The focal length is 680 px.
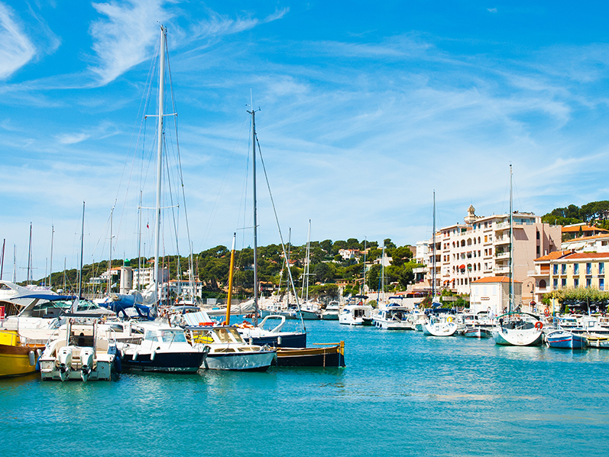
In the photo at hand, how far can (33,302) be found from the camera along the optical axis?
47.3 metres

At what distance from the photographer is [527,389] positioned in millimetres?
32873

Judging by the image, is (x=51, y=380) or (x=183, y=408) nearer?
(x=183, y=408)

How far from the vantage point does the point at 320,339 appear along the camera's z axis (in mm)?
70442

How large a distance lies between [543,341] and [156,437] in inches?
1725

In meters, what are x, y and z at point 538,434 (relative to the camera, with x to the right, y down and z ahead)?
(7.75, 6.82, 22.25)

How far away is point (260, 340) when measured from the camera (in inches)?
1627

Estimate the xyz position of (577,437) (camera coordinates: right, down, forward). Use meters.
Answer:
(8.84, 6.77, 21.69)

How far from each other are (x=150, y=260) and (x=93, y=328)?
21074mm

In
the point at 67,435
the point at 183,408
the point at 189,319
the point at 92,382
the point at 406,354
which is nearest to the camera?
the point at 67,435

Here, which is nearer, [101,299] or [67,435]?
[67,435]

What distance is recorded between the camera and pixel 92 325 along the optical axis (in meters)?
39.2

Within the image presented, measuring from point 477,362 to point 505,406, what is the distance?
1830 cm

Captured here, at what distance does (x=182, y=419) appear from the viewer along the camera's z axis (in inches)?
977

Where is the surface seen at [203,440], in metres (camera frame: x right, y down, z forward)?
(-3.14, 6.66, 21.75)

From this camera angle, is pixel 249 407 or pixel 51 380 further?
pixel 51 380

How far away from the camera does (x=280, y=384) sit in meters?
33.6

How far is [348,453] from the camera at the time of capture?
66.0ft

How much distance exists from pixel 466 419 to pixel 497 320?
49.2 meters

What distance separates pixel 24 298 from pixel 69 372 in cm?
1656

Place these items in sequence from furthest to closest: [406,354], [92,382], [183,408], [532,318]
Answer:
[532,318], [406,354], [92,382], [183,408]

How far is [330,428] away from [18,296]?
31013 millimetres

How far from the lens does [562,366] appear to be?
42952mm
